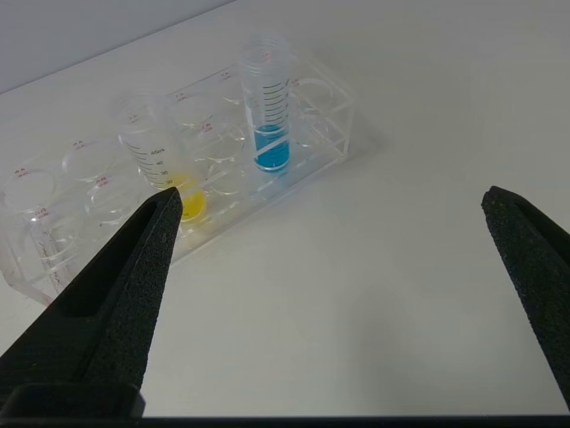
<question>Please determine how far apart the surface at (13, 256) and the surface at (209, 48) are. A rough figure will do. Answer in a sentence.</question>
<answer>The distance from the surface at (13, 256) to the surface at (209, 48) is 27 cm.</answer>
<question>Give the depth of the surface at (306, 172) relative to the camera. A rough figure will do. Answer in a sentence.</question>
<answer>The surface at (306, 172) has a depth from the camera of 33 cm.</answer>
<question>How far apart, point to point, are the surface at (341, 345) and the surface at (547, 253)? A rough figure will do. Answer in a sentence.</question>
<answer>The distance separating the surface at (341, 345) and the surface at (547, 253) is roughly 19 cm.</answer>
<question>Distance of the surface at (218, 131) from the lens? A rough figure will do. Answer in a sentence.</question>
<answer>Along the camera's viewing axis, the surface at (218, 131) is 35 cm out.</answer>
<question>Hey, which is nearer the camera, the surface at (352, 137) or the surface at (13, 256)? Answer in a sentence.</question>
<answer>The nearer to the camera, of the surface at (352, 137) and the surface at (13, 256), is the surface at (13, 256).</answer>
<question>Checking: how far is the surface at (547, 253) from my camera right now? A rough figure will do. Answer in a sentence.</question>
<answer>The distance from the camera to the surface at (547, 253) comes out to 9 cm.</answer>
